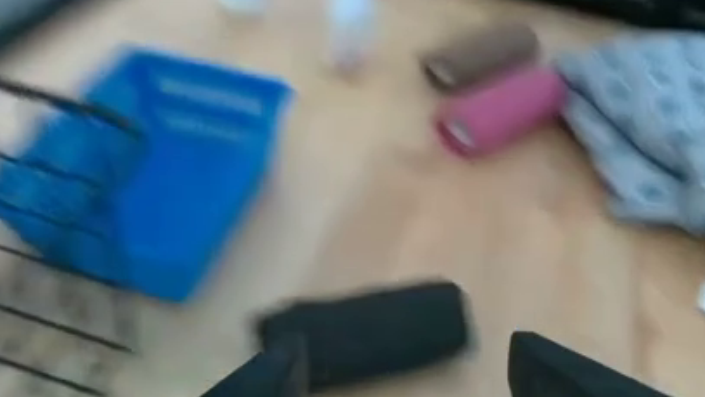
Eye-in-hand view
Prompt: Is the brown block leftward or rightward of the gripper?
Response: right

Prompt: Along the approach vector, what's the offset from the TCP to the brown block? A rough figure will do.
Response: roughly 37 centimetres

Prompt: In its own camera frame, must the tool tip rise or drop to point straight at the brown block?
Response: up

